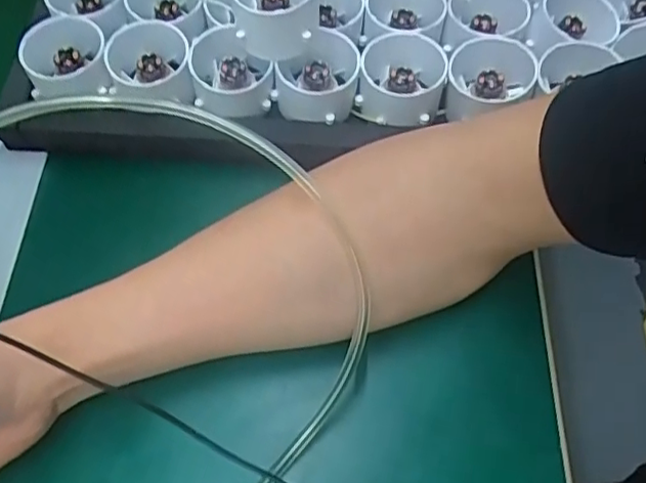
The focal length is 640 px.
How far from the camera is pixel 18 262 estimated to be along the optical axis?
36.8 cm

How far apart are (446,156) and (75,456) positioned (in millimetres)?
228

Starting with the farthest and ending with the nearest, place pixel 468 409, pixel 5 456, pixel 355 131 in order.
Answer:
pixel 355 131, pixel 468 409, pixel 5 456

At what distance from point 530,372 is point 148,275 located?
0.20 meters

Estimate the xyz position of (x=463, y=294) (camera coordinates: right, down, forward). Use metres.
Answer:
(0.071, 0.027, 0.330)

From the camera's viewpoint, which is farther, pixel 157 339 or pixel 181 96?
pixel 181 96

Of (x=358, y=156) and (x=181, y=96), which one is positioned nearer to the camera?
(x=358, y=156)

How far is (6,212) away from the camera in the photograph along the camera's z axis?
0.39 metres

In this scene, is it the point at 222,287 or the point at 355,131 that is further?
the point at 355,131

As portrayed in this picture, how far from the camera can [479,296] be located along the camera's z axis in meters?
0.34

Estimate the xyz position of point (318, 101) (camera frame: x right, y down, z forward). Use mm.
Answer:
(-3, -80, 371)

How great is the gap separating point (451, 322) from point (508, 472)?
0.08 metres

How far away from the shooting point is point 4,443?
286 mm

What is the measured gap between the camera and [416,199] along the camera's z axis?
29.5 centimetres

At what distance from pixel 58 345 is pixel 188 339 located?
5.9 cm

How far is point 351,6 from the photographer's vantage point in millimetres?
416

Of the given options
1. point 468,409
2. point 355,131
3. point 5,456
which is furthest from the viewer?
point 355,131

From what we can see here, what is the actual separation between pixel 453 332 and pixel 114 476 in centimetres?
18.5

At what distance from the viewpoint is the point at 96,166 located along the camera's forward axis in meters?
0.41

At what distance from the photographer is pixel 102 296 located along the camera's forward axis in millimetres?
295

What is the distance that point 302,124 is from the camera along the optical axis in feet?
1.26

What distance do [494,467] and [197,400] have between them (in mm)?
149

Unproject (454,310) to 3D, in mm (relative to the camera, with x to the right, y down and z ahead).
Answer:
(69, 36, 340)
